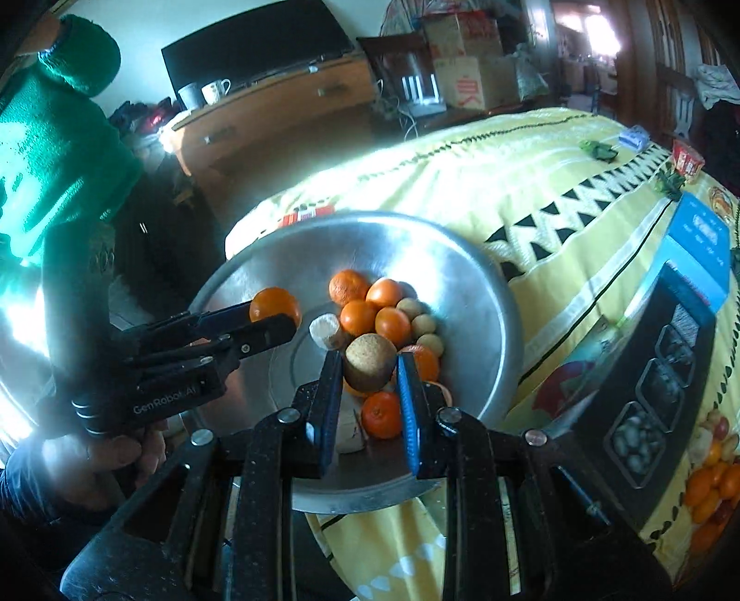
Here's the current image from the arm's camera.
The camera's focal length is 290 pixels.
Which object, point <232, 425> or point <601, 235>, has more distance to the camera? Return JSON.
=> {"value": "point <601, 235>"}
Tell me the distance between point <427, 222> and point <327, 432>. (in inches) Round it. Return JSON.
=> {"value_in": 10}
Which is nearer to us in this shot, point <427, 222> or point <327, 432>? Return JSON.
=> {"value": "point <327, 432>"}
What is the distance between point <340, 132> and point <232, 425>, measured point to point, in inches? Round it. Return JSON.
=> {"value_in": 46}
